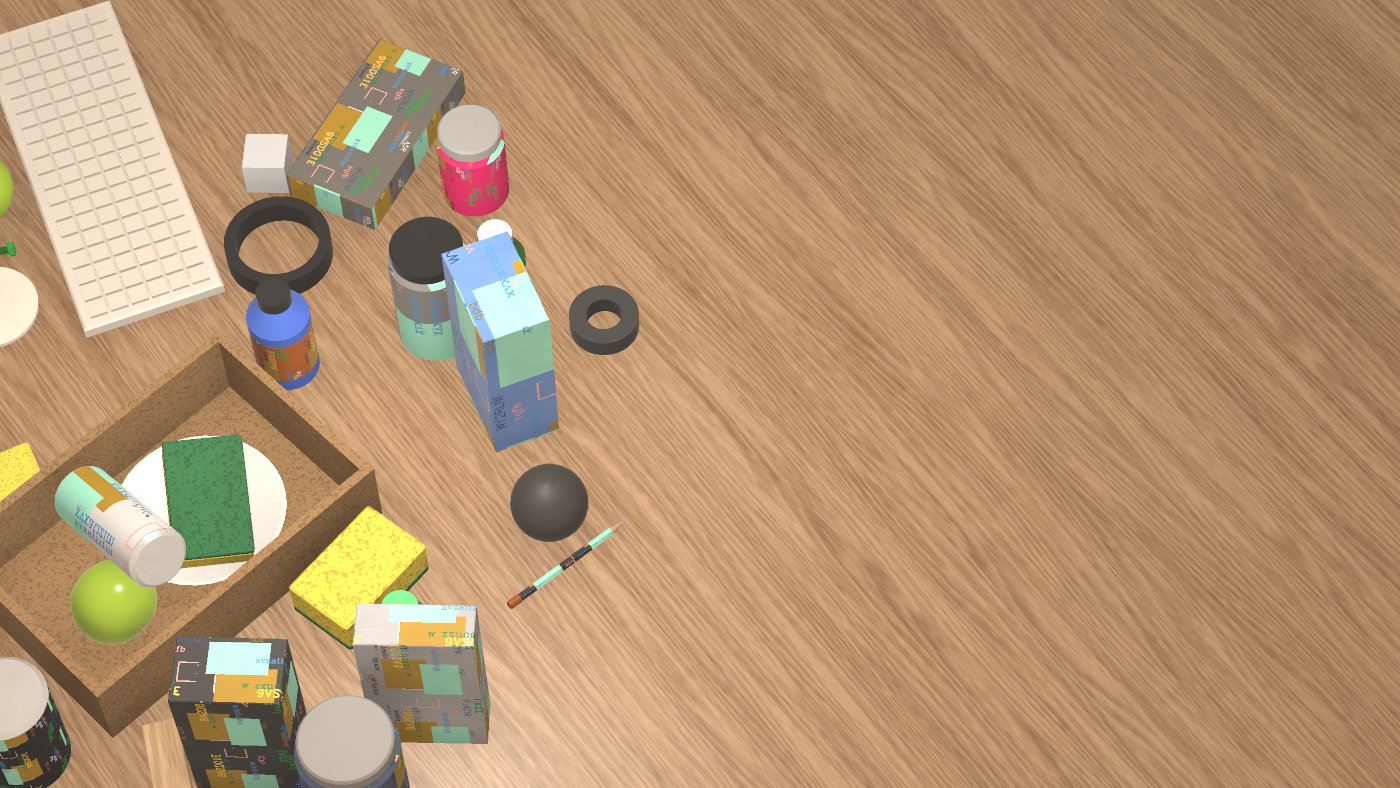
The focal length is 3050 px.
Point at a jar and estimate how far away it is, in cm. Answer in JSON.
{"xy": [349, 746], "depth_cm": 237.2}
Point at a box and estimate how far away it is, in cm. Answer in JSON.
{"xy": [376, 134], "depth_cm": 280.2}
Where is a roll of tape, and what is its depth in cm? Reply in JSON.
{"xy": [600, 303], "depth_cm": 272.7}
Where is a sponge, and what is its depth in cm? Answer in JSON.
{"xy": [209, 499], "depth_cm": 254.6}
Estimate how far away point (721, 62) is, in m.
2.89
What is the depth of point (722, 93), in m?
2.87
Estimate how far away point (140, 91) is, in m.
2.86
